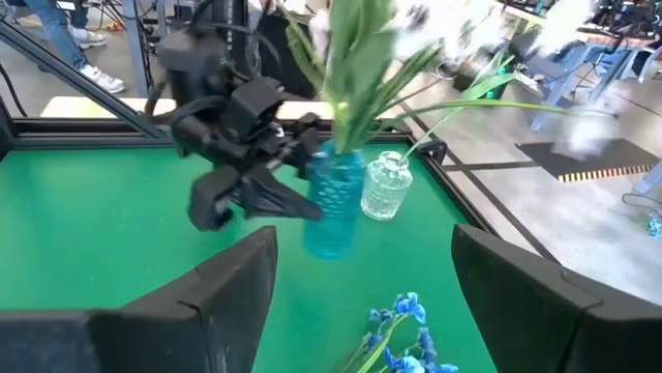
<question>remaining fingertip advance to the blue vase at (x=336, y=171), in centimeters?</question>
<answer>about 19.3 cm</answer>
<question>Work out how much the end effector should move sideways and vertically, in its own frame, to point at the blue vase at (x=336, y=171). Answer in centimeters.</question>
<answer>left: 0.6 cm, down: 4.1 cm</answer>
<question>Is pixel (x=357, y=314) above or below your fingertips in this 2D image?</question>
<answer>below</answer>
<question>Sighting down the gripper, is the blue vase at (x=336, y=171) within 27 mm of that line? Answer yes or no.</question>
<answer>no</answer>
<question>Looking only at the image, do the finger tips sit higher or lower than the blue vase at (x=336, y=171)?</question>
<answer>lower</answer>
